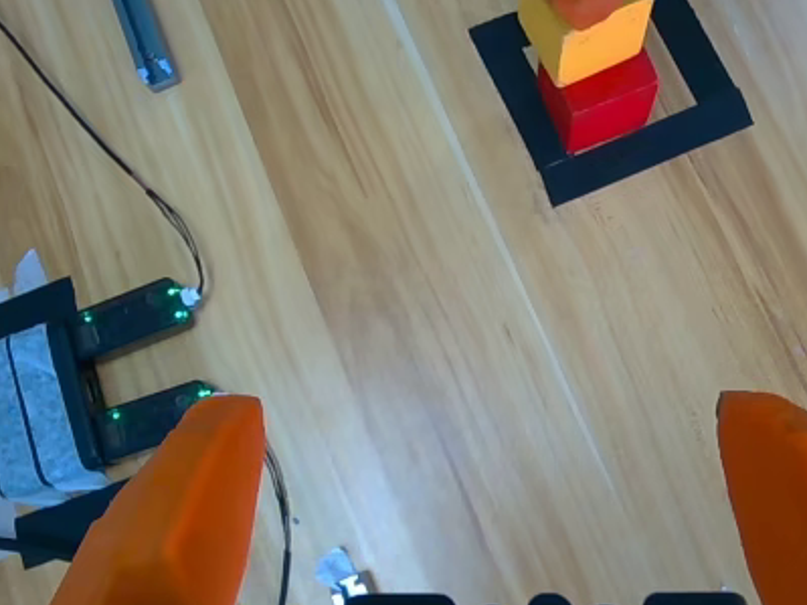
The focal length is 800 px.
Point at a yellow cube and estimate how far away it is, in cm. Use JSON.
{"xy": [571, 55], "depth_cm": 31.5}
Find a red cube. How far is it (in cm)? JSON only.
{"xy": [607, 106], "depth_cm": 33.8}
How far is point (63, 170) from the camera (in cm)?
39.5
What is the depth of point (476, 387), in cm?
36.1
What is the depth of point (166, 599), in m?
0.10
